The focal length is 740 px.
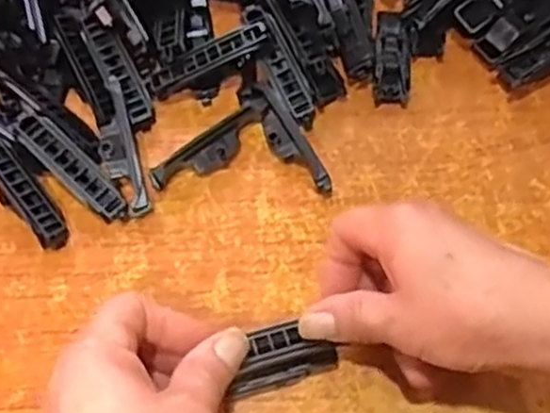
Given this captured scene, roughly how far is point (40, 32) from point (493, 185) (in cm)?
28.0

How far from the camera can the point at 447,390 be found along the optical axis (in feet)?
1.21

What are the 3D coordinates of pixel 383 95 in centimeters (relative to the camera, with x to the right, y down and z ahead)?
(6.6, -6.8, 45.3)

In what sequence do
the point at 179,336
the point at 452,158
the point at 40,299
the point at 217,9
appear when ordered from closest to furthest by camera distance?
the point at 179,336 < the point at 40,299 < the point at 452,158 < the point at 217,9

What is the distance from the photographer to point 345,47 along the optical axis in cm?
45.5

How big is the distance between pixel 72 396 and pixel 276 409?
0.373ft

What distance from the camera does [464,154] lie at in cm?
43.5

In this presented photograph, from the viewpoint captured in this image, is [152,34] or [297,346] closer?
[297,346]

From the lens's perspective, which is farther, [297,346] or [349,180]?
[349,180]

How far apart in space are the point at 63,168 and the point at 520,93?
275 mm

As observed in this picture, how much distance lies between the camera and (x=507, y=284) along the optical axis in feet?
0.95

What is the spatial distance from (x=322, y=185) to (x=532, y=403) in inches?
6.20

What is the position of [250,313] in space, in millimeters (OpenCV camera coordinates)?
(-13, 56, 391)

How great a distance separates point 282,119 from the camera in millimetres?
430

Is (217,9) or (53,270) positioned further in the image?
(217,9)

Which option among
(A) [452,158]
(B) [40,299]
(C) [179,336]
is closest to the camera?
(C) [179,336]

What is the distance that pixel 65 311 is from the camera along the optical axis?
0.39 meters

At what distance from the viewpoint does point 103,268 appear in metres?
0.40

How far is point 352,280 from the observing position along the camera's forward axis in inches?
14.43

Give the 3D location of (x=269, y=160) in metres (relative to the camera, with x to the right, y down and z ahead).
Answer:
(-0.003, -0.027, 0.434)

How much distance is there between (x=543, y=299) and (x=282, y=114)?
200 millimetres

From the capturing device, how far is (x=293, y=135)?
0.42 meters

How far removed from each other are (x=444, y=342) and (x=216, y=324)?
0.438 ft
